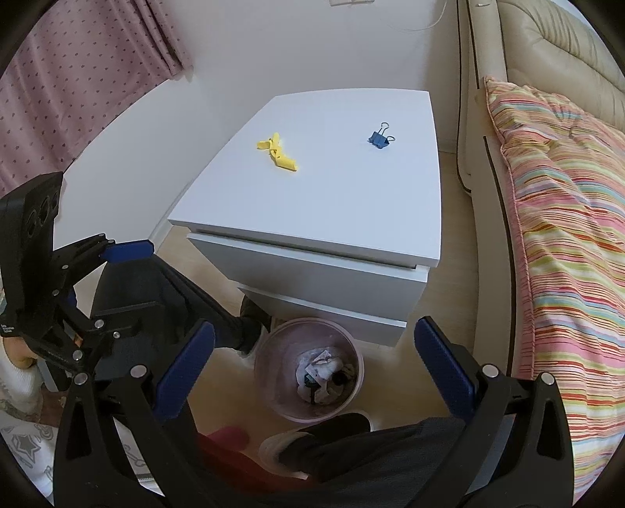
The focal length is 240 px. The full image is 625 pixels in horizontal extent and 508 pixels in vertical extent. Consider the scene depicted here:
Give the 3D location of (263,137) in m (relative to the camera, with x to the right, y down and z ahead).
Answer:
(-0.081, -0.192, 0.360)

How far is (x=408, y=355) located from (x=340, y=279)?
0.413 m

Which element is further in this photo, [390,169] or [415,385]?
[415,385]

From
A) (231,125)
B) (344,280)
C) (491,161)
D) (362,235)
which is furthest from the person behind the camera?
(231,125)

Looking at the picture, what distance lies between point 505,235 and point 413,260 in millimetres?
316

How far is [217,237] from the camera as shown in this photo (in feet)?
1.050

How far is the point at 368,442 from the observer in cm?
23.7

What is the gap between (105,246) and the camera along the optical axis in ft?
0.564

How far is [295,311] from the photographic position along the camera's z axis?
1.636ft

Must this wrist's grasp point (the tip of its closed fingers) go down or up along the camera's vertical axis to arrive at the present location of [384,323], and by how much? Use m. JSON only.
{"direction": "down", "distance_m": 0.078}

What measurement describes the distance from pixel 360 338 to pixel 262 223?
409 mm

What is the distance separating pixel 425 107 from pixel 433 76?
24.82 inches

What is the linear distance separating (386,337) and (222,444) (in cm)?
48.1

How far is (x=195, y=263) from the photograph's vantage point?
0.932 meters

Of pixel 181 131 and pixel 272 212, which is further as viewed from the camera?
pixel 181 131

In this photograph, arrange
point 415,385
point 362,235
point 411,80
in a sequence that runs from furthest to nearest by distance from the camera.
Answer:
point 411,80
point 415,385
point 362,235

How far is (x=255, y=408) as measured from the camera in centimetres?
56.0

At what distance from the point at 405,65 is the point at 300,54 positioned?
44.2 centimetres

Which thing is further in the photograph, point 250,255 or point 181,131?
point 181,131

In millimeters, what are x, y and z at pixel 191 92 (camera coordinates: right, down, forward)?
(-670, -890, 979)

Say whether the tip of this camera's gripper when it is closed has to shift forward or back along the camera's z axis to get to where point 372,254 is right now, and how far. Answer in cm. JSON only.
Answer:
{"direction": "forward", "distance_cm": 8.4}

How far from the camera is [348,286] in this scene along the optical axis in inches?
11.67

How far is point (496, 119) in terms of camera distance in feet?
1.256

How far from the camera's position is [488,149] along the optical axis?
440 millimetres

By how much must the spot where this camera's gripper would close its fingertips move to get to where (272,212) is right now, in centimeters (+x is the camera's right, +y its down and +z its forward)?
(-4.4, -8.1, 12.5)

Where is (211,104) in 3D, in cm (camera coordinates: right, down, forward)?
(-59.0, -87.4, 112.1)

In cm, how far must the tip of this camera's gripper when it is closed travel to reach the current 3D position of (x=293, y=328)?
37.6
